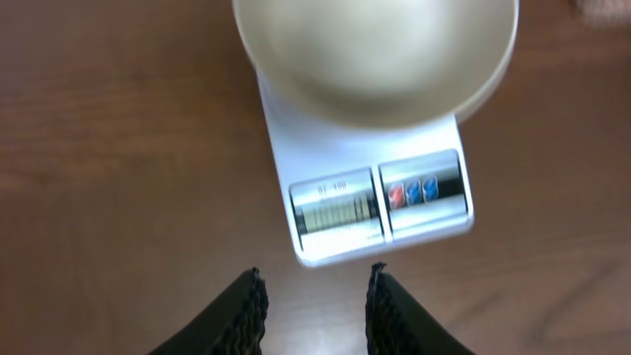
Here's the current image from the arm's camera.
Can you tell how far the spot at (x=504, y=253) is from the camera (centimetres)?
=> 27.5 cm
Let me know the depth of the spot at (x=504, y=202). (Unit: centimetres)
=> 27.9 cm
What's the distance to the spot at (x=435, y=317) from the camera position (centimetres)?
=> 26.7 cm
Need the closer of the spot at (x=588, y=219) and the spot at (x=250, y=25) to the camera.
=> the spot at (x=250, y=25)
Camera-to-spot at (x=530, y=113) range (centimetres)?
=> 28.7 cm
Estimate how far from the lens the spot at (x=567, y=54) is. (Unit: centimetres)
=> 29.4 cm
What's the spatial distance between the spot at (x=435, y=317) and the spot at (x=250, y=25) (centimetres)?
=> 26.2 cm
